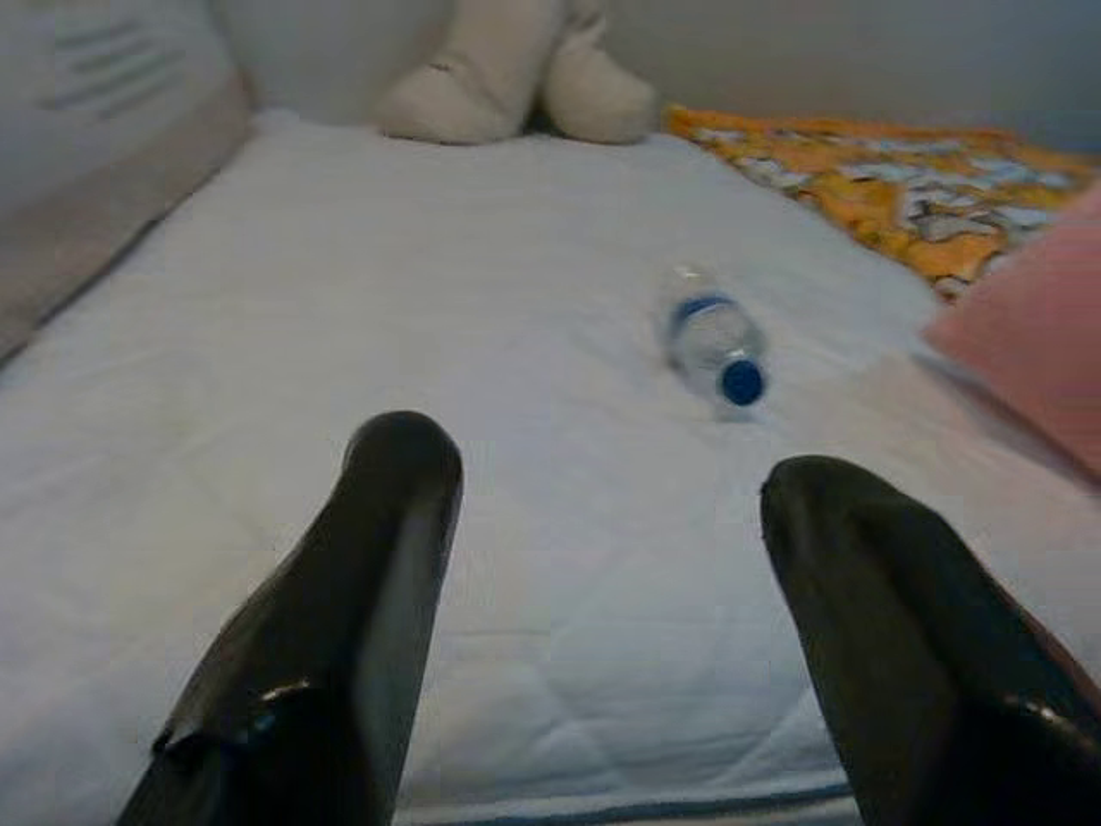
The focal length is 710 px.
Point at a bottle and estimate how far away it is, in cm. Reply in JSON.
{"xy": [713, 343], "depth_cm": 49.6}
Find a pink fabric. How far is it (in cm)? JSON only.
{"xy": [1022, 327], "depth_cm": 47.0}
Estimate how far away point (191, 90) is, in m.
0.905
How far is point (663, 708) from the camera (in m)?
0.332
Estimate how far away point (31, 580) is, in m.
0.323
